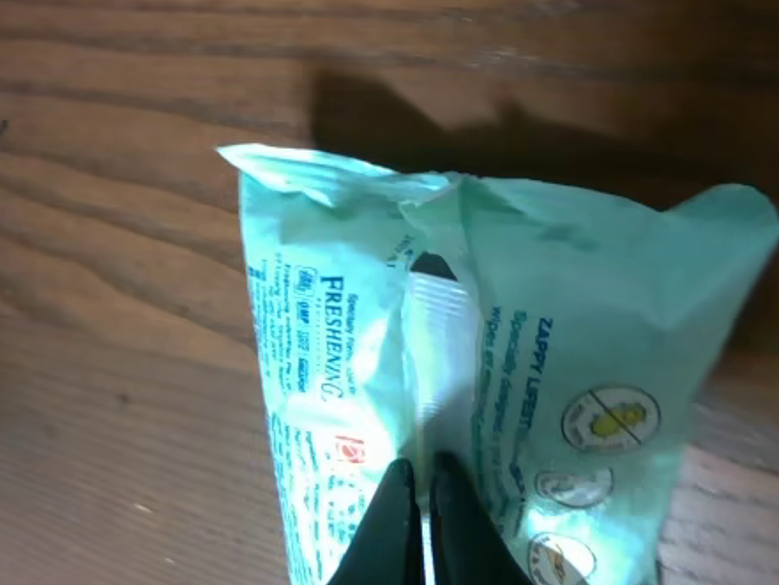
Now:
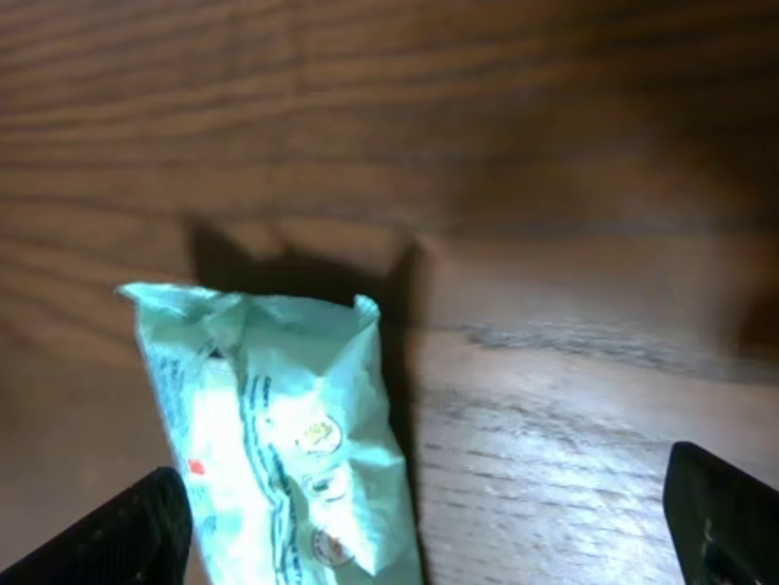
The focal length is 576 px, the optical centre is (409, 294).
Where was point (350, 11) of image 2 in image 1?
out of view
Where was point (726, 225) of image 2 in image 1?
out of view
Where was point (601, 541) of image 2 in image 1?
out of view
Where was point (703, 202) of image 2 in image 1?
out of view
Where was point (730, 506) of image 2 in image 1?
on the gripper
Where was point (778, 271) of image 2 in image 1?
out of view
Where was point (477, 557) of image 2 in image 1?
out of view
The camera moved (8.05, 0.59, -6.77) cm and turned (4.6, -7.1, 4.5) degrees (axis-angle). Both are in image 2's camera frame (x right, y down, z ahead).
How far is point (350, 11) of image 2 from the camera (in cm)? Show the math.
In image 1: out of view, so can't triangulate
Depth by eye ≈ 13.4 cm
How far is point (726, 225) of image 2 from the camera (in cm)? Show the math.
In image 1: out of view, so can't triangulate
Depth by eye ≈ 10.8 cm
